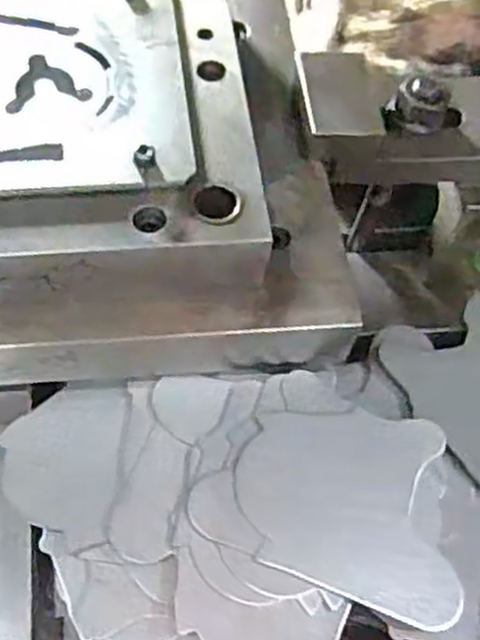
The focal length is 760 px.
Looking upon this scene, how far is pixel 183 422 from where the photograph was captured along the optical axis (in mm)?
495

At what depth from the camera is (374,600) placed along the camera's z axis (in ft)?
1.54

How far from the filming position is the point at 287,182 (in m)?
0.56

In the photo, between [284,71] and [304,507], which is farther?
[284,71]

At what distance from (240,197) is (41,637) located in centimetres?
32.0

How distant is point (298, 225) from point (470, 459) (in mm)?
195

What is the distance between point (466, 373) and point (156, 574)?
258mm

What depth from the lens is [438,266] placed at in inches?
27.50

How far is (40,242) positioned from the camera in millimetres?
434

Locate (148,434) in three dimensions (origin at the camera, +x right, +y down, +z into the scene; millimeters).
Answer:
(-60, 76, 493)

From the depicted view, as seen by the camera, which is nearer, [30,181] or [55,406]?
[30,181]

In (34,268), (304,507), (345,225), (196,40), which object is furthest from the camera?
(345,225)

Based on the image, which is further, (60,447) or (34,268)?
(60,447)

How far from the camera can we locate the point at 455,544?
0.49 metres

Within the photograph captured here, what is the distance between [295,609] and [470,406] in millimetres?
190

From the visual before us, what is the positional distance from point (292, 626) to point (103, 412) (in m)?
0.18

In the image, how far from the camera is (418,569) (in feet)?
1.57

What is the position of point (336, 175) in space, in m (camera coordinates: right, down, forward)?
(0.078, -0.118, 0.662)

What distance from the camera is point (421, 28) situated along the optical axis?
0.71m

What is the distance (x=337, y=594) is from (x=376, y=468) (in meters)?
0.09

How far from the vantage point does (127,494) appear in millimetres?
477

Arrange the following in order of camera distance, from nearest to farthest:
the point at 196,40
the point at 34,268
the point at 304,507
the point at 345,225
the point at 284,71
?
the point at 34,268
the point at 304,507
the point at 196,40
the point at 284,71
the point at 345,225

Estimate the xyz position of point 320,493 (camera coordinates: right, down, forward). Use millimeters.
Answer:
(51, 112, 490)
